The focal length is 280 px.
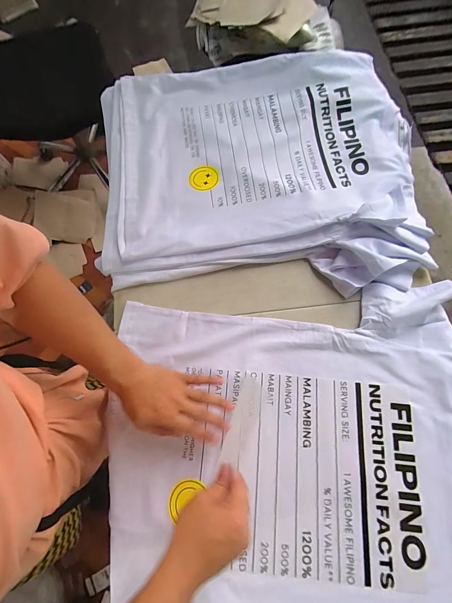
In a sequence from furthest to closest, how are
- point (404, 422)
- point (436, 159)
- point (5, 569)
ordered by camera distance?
point (436, 159) > point (404, 422) > point (5, 569)

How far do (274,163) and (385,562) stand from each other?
70.8 cm

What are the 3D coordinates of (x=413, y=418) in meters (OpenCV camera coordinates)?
(0.307, 0.192, 0.460)

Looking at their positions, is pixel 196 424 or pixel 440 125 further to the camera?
pixel 440 125

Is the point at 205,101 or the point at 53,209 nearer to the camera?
the point at 205,101

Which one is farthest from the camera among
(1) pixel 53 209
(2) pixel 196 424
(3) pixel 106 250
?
(1) pixel 53 209

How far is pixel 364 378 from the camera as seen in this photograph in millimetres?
480

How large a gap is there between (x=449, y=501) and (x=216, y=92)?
0.908 metres

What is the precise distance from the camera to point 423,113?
175.2 centimetres

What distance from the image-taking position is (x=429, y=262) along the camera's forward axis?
520 mm

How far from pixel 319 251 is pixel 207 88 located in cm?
48.0

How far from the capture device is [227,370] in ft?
1.572

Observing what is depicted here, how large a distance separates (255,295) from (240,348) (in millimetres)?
104

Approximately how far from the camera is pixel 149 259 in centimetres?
53.9

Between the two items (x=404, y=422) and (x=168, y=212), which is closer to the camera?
(x=404, y=422)

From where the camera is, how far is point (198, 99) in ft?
2.165

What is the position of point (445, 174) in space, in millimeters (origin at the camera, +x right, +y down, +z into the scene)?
(1252, -723, 1608)

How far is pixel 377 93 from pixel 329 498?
0.807 meters

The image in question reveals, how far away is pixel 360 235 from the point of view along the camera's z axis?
0.525m

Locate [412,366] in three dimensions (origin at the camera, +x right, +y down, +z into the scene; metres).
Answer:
(0.319, 0.111, 0.482)

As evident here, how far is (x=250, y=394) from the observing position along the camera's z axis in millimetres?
472

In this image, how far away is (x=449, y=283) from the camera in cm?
50.2

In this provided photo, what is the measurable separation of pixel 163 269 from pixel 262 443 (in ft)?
1.153
